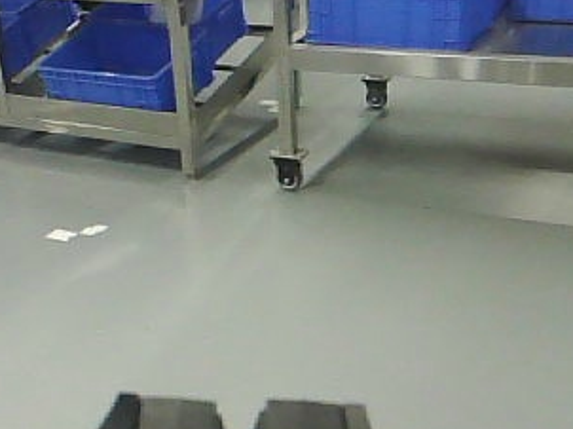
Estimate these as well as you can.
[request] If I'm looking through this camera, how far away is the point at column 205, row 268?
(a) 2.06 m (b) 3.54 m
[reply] (a) 2.06 m
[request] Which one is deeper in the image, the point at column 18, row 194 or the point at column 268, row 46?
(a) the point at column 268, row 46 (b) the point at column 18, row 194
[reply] (a) the point at column 268, row 46
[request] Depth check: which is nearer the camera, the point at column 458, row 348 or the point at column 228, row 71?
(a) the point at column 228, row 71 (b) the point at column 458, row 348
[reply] (b) the point at column 458, row 348
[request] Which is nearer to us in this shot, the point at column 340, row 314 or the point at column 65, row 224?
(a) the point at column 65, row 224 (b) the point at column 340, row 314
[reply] (b) the point at column 340, row 314
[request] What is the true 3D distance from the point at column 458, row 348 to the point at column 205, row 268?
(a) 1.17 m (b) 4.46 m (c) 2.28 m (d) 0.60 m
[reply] (d) 0.60 m
